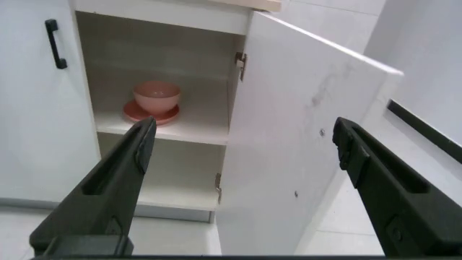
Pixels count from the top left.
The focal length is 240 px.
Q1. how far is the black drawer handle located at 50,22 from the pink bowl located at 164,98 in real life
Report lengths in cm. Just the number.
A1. 29.4

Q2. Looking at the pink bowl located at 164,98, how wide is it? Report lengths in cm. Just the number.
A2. 12.4

